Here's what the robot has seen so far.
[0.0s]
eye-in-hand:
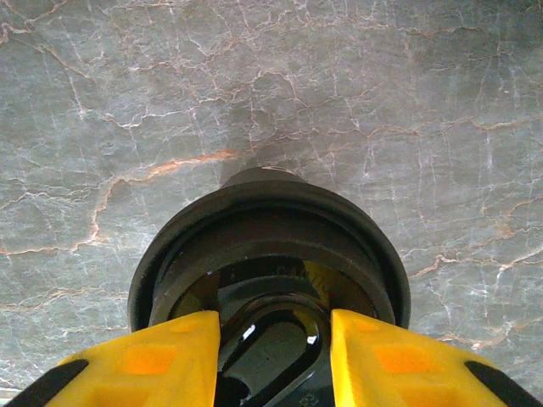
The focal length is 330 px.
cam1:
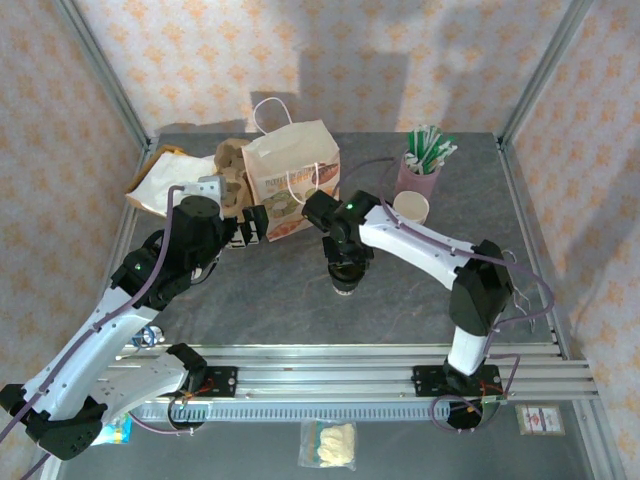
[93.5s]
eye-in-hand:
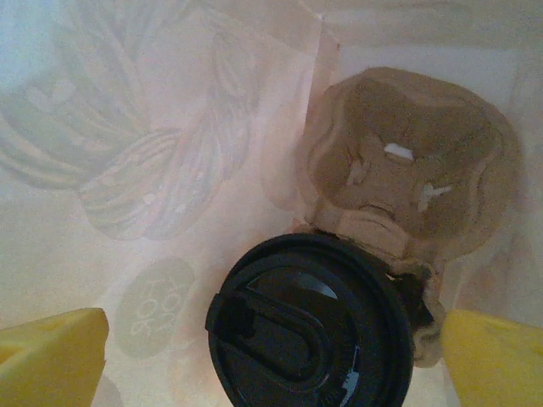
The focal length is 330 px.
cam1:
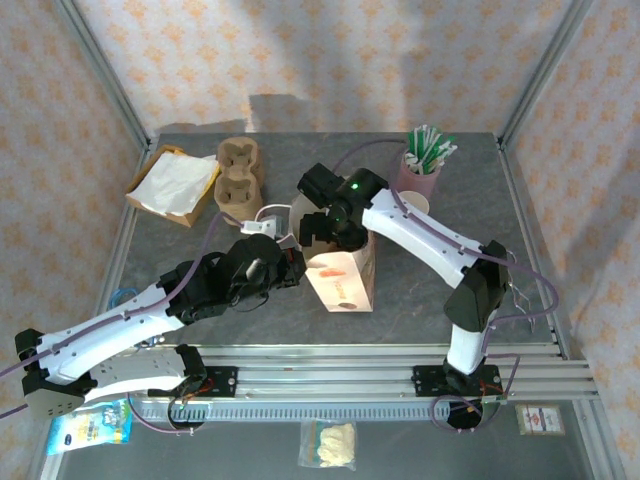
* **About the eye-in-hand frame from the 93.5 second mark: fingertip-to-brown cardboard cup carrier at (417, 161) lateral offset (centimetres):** right by 11
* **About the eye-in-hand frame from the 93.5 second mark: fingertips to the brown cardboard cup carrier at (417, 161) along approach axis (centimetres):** 18
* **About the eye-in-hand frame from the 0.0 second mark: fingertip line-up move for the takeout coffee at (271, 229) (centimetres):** left by 0 / up by 3
